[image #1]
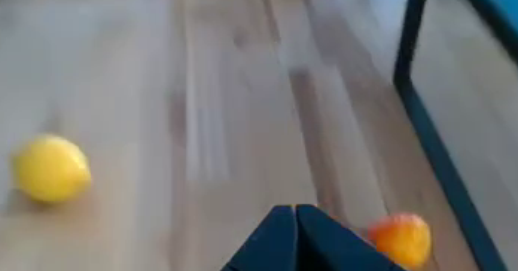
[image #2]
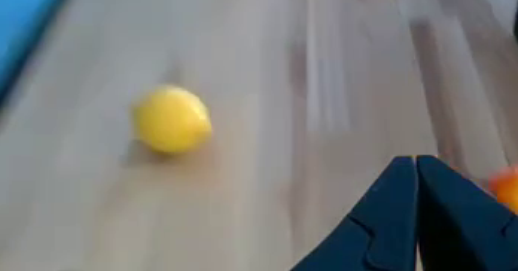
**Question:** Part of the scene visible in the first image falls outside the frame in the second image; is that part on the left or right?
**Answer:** right

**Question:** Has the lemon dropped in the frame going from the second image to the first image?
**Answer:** yes

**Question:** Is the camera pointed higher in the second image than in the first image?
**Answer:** no

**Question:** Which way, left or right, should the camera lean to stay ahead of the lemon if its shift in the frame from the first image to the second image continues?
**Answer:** right

